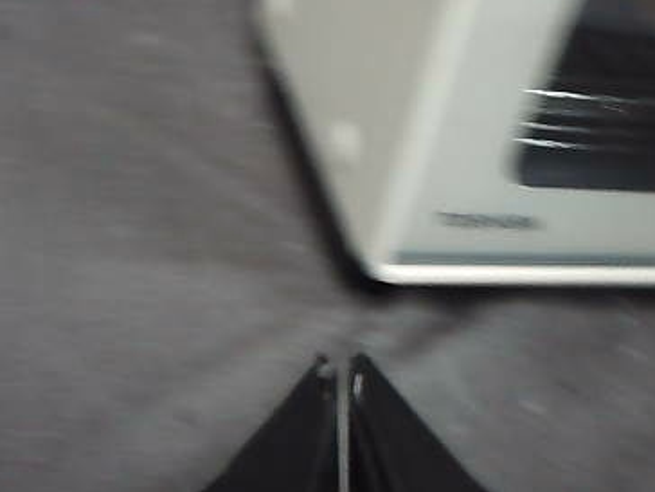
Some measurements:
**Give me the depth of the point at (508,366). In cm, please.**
31.7

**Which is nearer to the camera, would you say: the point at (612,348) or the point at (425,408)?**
point at (425,408)

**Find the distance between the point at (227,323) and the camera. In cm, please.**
30.2

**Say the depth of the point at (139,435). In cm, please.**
25.7

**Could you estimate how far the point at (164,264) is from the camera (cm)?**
32.0

